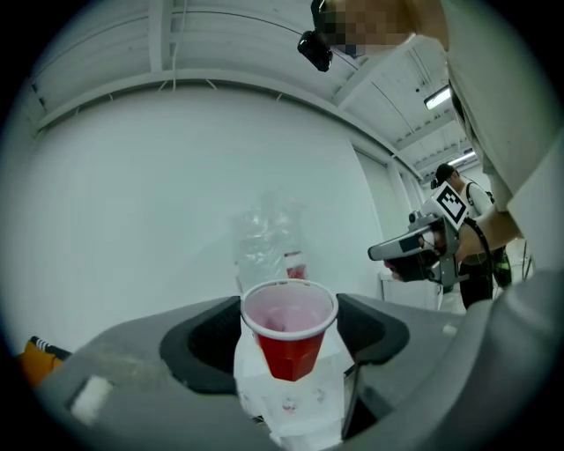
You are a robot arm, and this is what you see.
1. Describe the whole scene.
A wide, round-edged view shows a red cup with a pale rim between dark gripper jaws, with clear crinkled plastic behind it. A person is close by on the right, near a handheld device with a black-and-white square marker, and someone in a dark cap is farther back. The room has pale walls and a white ceiling with beams and lights.
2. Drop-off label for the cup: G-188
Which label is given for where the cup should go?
The cup should go to the spot labelled G-188.
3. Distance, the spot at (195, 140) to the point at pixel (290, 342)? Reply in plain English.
The spot at (195, 140) and the point at pixel (290, 342) sit about 1071 mm from each other.
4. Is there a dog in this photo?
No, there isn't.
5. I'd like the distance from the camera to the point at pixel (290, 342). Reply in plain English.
From the lens, the point at pixel (290, 342) is about 76 mm away.
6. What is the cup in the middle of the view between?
The cup is between the two dark jaws of the gripper.
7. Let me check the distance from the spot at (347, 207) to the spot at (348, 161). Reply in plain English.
The straight-line distance between the spot at (347, 207) and the spot at (348, 161) is 582 mm.
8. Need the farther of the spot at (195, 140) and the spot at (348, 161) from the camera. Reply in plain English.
From the camera's viewpoint, the farther of the spot at (195, 140) and the spot at (348, 161) is the spot at (348, 161).
